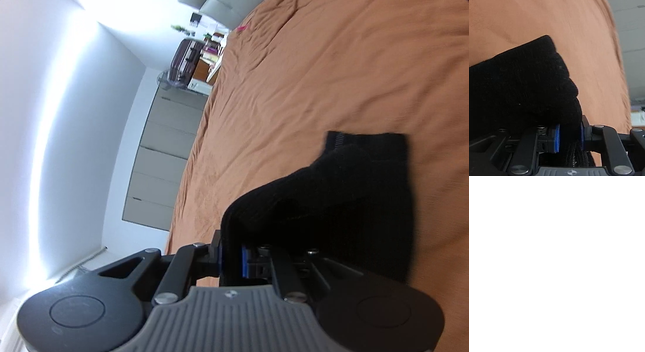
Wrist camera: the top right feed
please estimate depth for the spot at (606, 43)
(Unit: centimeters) about 86.9 centimeters
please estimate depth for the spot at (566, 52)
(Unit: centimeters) about 42.8 centimeters
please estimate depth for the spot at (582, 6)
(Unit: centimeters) about 58.2 centimeters
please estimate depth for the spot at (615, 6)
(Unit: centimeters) about 325.4 centimeters
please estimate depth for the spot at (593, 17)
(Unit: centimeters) about 69.6 centimeters
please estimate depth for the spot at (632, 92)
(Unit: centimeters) about 376.3 centimeters
